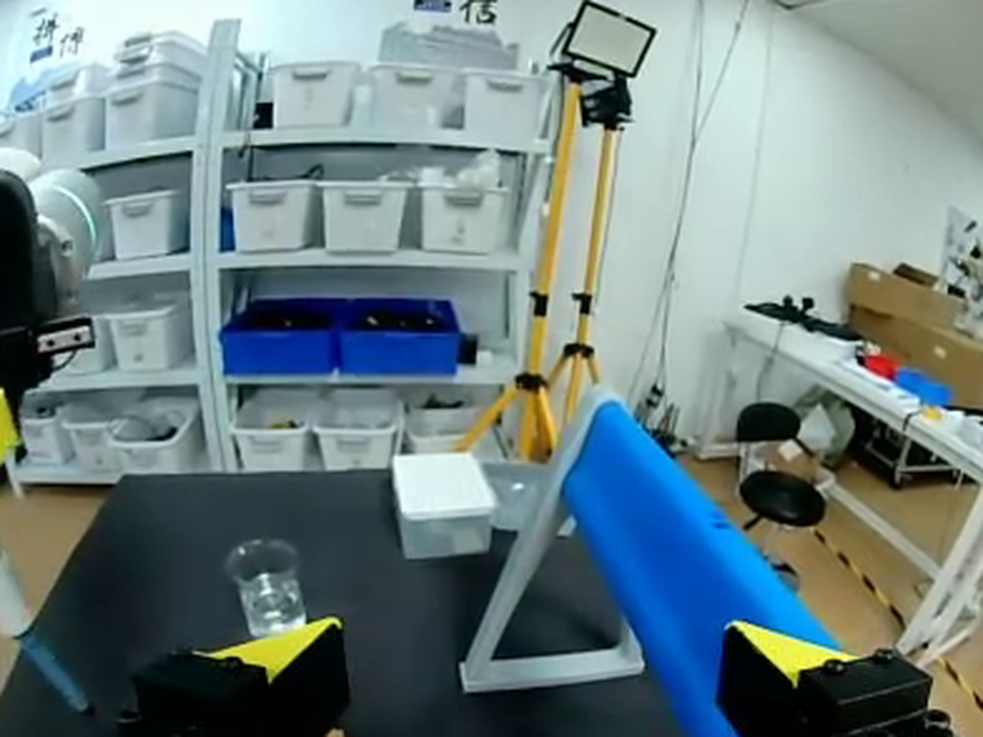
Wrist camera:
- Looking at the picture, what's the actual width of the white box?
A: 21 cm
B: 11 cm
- B: 11 cm
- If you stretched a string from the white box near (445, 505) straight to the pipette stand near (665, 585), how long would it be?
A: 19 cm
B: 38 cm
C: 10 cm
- B: 38 cm
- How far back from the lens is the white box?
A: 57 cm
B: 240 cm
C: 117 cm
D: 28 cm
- A: 57 cm
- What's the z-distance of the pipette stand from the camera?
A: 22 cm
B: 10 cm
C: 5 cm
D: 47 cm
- A: 22 cm
